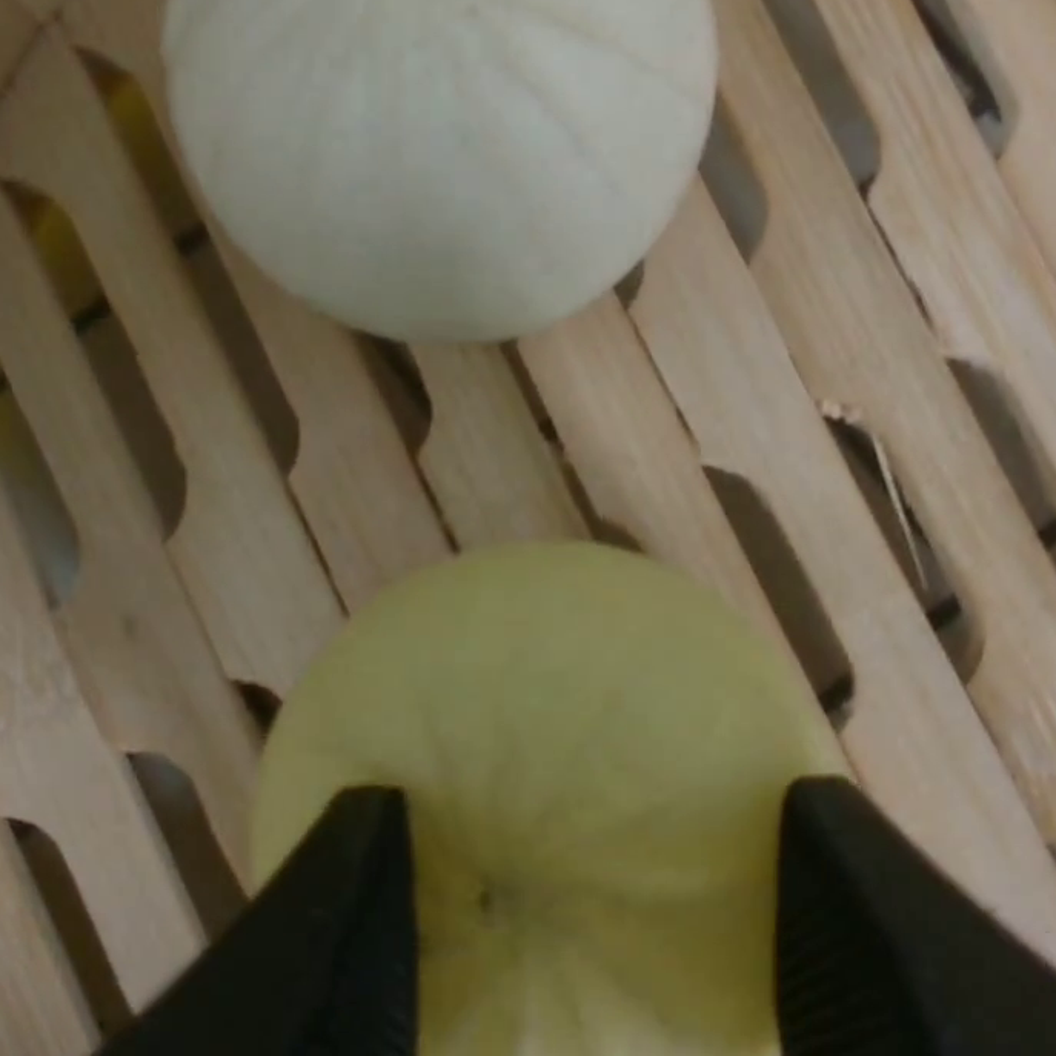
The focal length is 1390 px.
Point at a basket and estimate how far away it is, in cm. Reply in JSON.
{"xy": [1053, 451], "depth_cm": 14.4}
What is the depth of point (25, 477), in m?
0.156
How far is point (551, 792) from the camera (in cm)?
11.0
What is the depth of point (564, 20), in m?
0.119
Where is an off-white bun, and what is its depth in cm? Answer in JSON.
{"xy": [438, 100], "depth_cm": 11.8}
